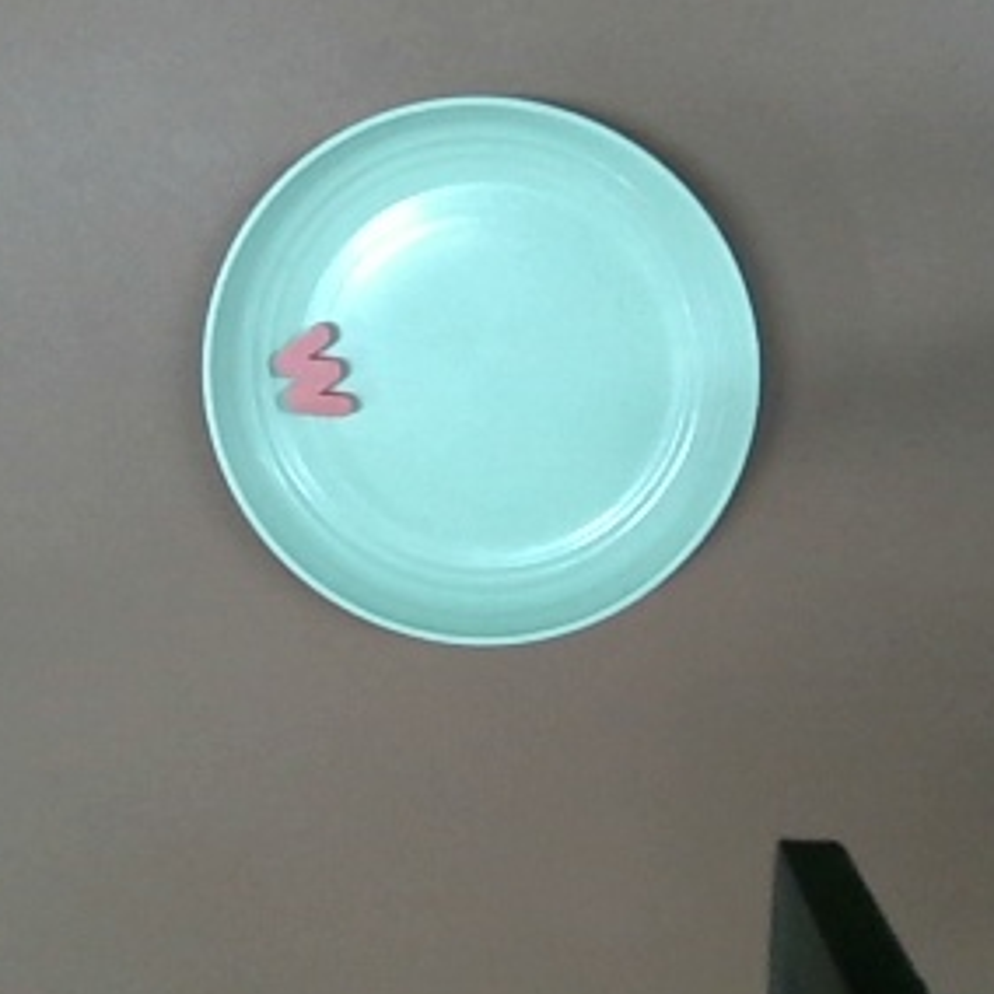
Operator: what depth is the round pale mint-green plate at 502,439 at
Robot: Maybe 51.2 centimetres.
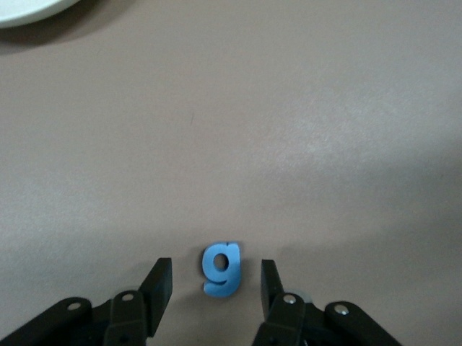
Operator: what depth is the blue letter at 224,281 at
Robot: Maybe 17.9 centimetres.
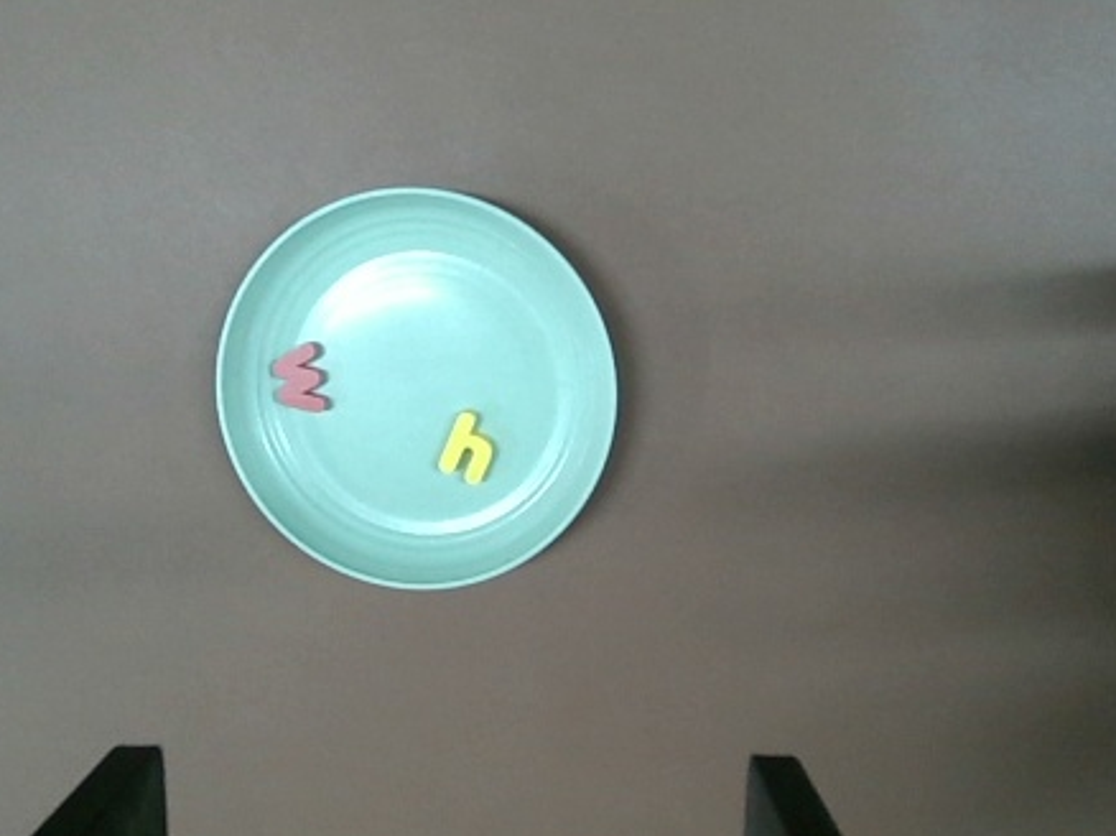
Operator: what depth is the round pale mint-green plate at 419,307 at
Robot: Maybe 49.9 centimetres.
